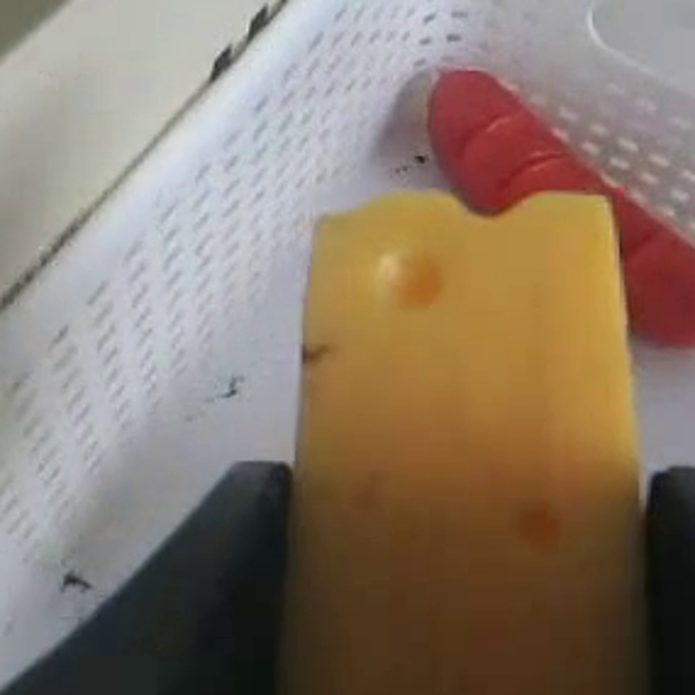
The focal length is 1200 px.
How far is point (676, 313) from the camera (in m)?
0.292
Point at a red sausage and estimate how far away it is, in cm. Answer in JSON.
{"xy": [669, 286], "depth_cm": 29.2}
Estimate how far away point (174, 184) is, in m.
0.206
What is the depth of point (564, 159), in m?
0.297
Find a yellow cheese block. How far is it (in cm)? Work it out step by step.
Position in the image: (464, 388)
Edges: (293, 521), (640, 521)
Size in pixels = 640 - 293 = 347 px
Physical size ~ 3.0 cm
Distance = focal length * physical size / size in pixels = 1200 * 3.0 / 347 = 10.4 cm
